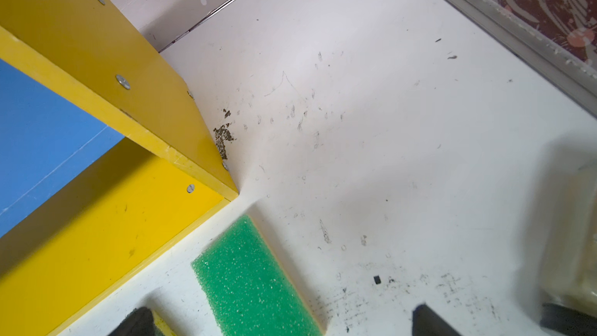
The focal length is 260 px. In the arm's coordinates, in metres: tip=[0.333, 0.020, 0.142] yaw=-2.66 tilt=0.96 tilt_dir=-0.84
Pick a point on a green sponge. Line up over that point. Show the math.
Green sponge: pixel (272, 330)
Going straight down, the gripper lands at: (335, 311)
Gap right in the image ≈ -0.047 m
Gap up in the image ≈ -0.012 m
Image right, in the arm's axes = (cos(yaw), sin(yaw)) = (cos(-2.66), sin(-2.66)) = (-0.886, -0.463)
Image up, in the arm's axes = (-sin(yaw), cos(yaw)) = (0.463, -0.886)
Move = gap right × image right + gap up × image up = -0.047 × (-0.886, -0.463) + (-0.012) × (0.463, -0.886) = (0.036, 0.032) m
New position = tip + move = (0.333, 0.020) + (0.036, 0.032) = (0.369, 0.052) m
Length of the move = √(0.036² + 0.032²) = 0.048 m
Already lined up (within 0.02 m)? 0.048 ≥ 0.02, so no
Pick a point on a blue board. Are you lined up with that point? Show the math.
Blue board: pixel (6, 141)
Going straight down, the gripper lands at: (335, 311)
Gap right in the image ≈ -0.203 m
Gap up in the image ≈ 0.104 m
Image right, in the arm's axes = (cos(yaw), sin(yaw)) = (cos(-2.66), sin(-2.66)) = (-0.886, -0.463)
Image up, in the arm's axes = (-sin(yaw), cos(yaw)) = (0.463, -0.886)
Move = gap right × image right + gap up × image up = -0.203 × (-0.886, -0.463) + 0.104 × (0.463, -0.886) = (0.228, 0.002) m
New position = tip + move = (0.333, 0.020) + (0.228, 0.002) = (0.561, 0.022) m
Length of the move = √(0.228² + 0.002²) = 0.228 m
Lined up (within 0.02 m)? 0.228 ≥ 0.02, so no
